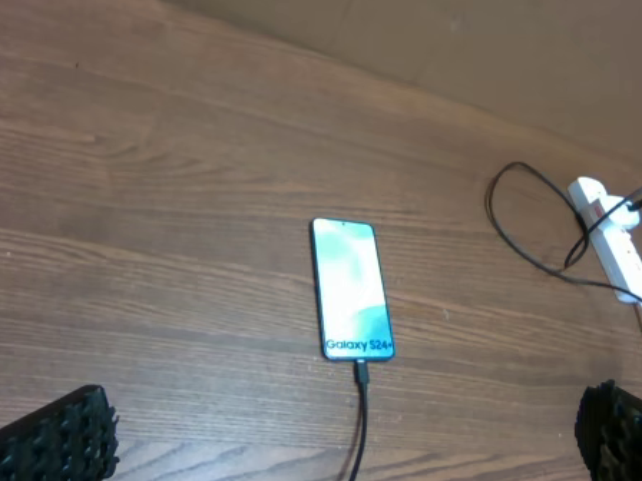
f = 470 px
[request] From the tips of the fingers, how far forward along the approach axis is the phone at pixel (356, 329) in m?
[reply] 0.305
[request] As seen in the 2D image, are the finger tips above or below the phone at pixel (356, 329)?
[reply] below
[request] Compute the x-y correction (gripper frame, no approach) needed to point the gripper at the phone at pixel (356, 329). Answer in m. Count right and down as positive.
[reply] (0.019, 0.202)
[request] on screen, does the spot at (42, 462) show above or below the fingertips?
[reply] below
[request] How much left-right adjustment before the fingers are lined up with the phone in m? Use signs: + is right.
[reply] 0.019
